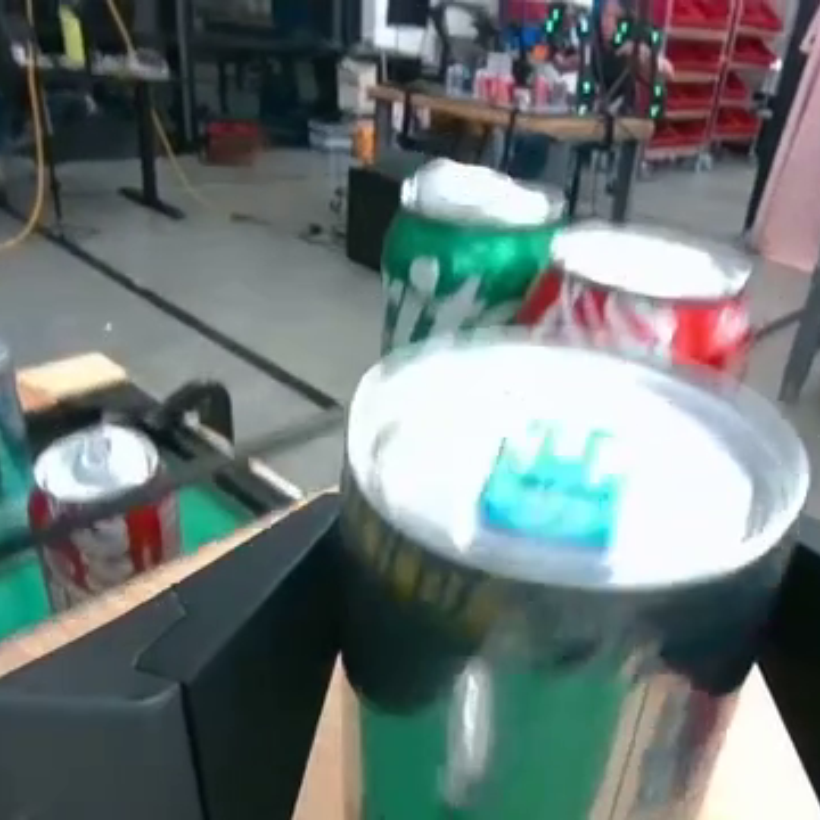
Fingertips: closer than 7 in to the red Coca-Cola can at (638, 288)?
Yes
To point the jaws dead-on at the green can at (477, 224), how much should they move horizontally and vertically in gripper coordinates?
Left 0.5 in, up 1.1 in
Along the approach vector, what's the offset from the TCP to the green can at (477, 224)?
~5.4 in
